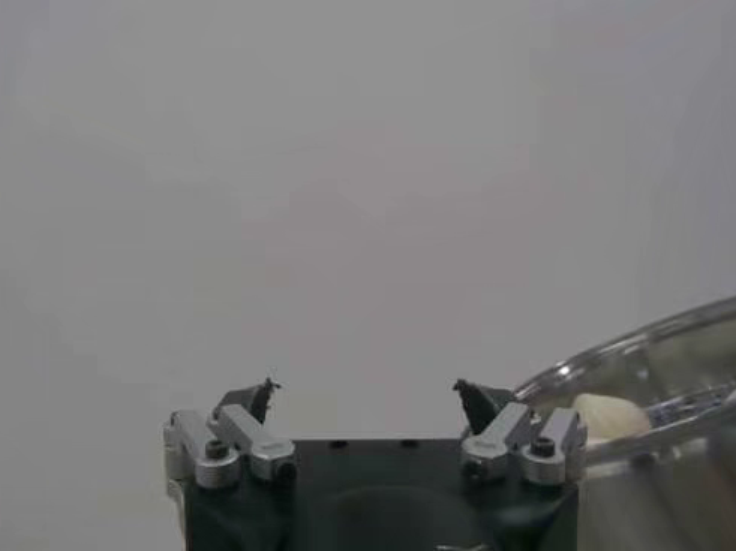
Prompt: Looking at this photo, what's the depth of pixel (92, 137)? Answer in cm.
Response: 61.4 centimeters

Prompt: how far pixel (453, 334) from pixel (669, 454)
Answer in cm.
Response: 42.5 centimeters

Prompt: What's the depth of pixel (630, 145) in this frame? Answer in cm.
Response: 76.9 centimeters

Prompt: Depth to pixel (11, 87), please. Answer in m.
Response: 0.602 meters

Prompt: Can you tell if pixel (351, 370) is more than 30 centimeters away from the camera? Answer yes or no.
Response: Yes

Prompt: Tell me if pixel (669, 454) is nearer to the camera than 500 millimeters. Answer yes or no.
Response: Yes

